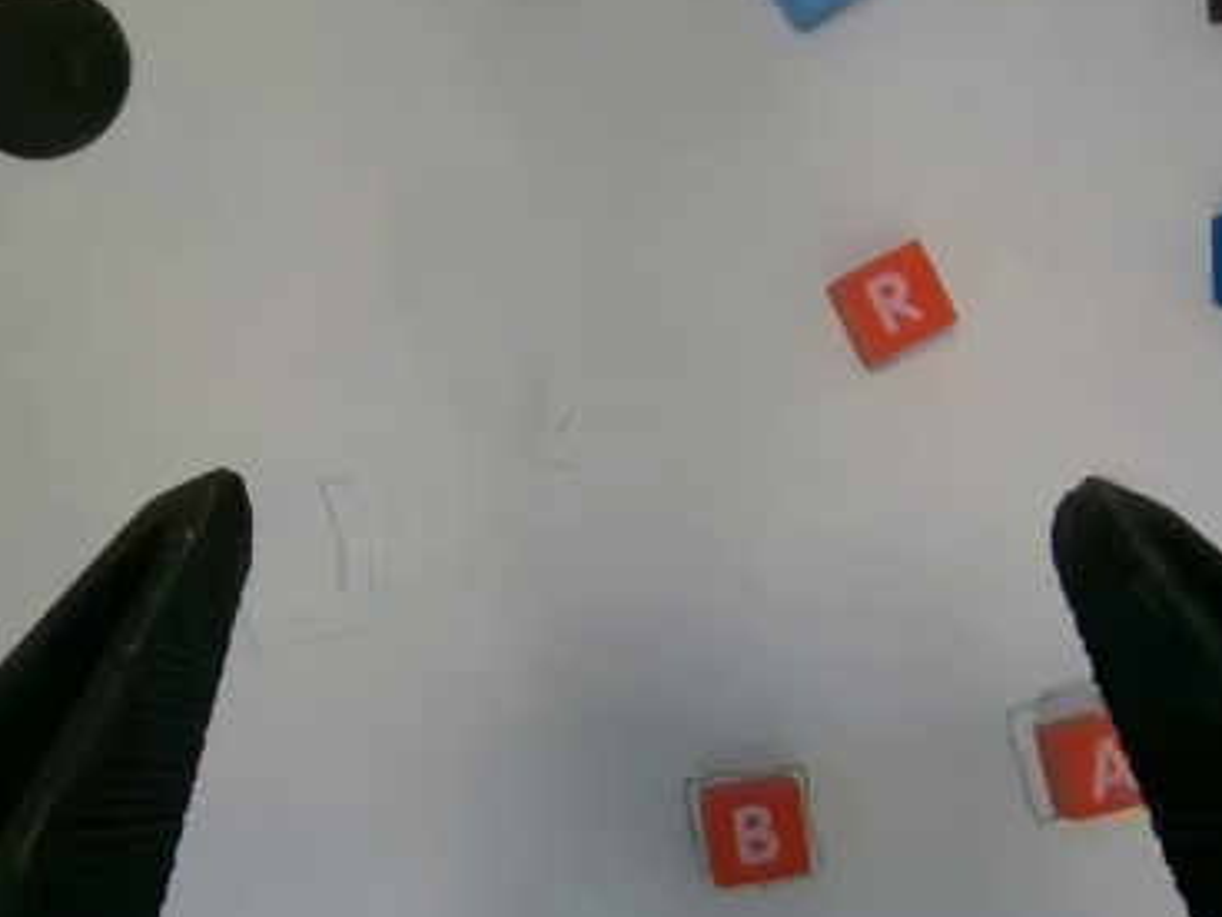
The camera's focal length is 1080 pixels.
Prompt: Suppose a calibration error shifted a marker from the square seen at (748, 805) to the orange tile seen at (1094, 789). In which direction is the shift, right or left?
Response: Right

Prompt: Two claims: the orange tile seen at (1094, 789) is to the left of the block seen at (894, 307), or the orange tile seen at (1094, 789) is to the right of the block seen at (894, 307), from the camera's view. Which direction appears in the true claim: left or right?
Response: Right

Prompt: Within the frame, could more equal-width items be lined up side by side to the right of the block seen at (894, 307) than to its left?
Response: No

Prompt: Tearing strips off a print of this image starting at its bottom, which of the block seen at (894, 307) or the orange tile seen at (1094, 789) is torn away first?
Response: The orange tile

